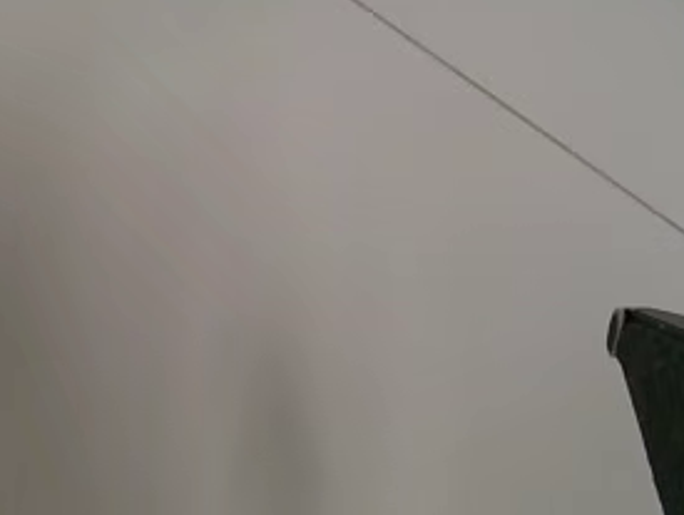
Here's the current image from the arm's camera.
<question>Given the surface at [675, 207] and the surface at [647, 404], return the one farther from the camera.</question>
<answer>Probably the surface at [675, 207].</answer>
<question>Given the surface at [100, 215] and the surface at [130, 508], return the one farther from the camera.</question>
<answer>Probably the surface at [100, 215].</answer>
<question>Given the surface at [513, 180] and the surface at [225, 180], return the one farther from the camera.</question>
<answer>Probably the surface at [513, 180].</answer>
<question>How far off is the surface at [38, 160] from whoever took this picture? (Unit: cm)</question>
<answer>22.2 cm from the camera.</answer>
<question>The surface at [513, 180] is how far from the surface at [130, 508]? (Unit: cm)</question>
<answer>roughly 16.3 cm</answer>
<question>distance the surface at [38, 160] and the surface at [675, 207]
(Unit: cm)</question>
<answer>It comes to 19.0 cm.</answer>
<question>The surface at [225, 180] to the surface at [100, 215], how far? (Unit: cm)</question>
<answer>Best guess: 3.7 cm.</answer>
